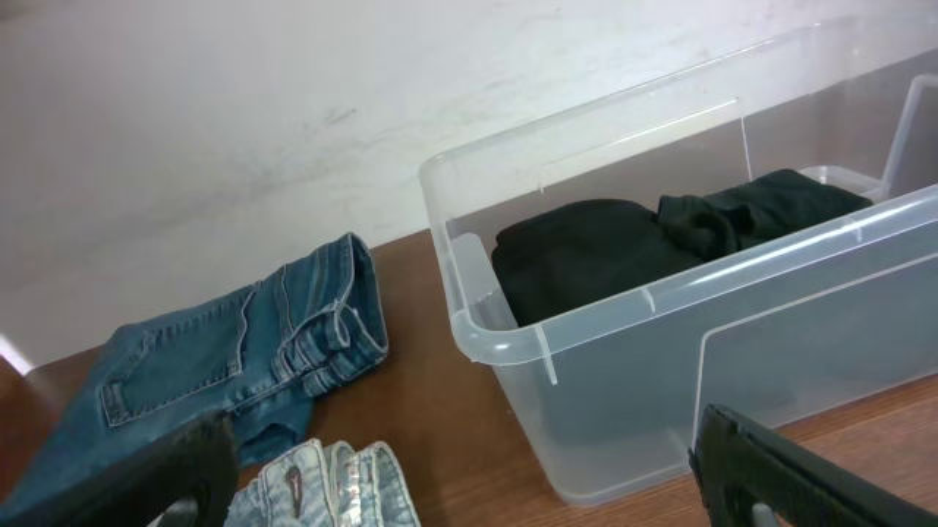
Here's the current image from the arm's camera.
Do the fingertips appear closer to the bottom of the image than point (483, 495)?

No.

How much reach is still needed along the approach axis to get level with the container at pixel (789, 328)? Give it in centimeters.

Around 10.4 cm forward.

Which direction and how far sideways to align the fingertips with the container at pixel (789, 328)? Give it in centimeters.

Estimate: 14.1 cm to the right.

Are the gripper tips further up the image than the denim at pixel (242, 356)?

No.

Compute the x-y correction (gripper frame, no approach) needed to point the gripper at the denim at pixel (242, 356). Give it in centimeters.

Aligning the claw with the denim at pixel (242, 356) in the gripper's own frame takes 19.6 cm to the left and 17.8 cm down.

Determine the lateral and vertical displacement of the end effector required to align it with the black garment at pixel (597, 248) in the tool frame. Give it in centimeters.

You'd move 9.9 cm to the right and 8.0 cm down.

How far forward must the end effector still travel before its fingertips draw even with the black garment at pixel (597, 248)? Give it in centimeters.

About 27.0 cm.

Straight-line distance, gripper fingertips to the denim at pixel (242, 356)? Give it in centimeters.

roughly 37.1 cm

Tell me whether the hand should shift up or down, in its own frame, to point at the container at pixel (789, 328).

For pointing at the container at pixel (789, 328), the required vertical shift in the tool frame is down.

